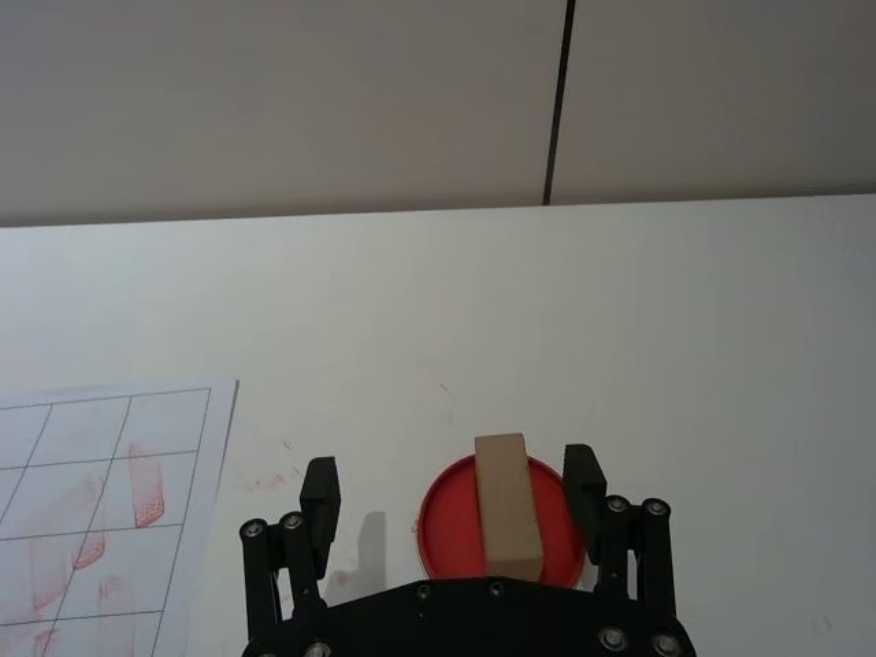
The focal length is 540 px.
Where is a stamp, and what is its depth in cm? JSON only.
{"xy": [504, 504], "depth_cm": 19.4}
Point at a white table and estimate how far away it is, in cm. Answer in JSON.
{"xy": [712, 329], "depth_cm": 28.0}
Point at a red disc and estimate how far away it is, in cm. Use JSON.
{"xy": [446, 531], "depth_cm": 21.5}
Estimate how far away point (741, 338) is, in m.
0.28
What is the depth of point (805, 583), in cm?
20.5
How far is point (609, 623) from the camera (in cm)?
10.1
